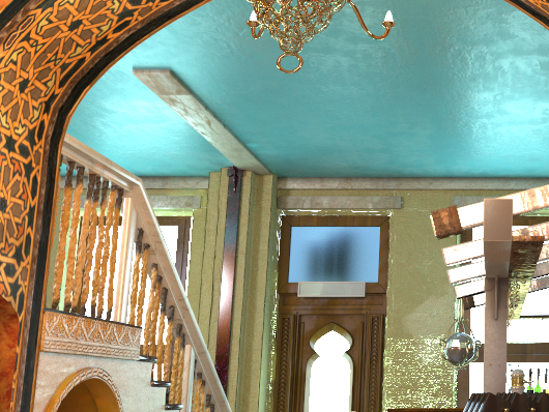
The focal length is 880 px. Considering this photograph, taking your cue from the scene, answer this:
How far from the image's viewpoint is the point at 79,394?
6.96m

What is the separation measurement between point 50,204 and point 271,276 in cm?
671

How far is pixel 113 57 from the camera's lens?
20.1 feet

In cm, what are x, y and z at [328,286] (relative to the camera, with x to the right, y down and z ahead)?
(75, 110, 1237)

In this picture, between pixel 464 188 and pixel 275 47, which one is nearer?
pixel 275 47

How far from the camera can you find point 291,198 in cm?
1264

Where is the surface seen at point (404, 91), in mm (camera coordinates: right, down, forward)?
(1253, -1151, 8877)

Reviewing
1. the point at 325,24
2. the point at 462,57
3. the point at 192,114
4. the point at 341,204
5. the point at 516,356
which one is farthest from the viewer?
the point at 341,204

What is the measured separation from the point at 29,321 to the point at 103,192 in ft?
4.80

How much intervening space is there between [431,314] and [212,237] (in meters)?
3.11

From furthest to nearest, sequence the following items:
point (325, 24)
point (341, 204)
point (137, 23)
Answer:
1. point (341, 204)
2. point (137, 23)
3. point (325, 24)

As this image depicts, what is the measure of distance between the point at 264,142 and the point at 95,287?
454 cm

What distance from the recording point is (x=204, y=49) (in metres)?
8.26

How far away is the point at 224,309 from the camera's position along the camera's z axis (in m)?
12.0

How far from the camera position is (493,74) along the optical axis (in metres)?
8.18

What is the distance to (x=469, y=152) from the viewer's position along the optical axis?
10.9 metres

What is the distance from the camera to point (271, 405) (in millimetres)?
12341

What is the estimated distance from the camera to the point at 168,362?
8194 millimetres

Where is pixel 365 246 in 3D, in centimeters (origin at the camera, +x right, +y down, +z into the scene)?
(125, 57, 1248)

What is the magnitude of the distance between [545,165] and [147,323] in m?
5.79

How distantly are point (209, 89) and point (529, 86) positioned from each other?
317cm

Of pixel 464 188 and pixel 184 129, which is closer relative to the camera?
pixel 184 129

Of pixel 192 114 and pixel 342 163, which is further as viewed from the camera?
pixel 342 163
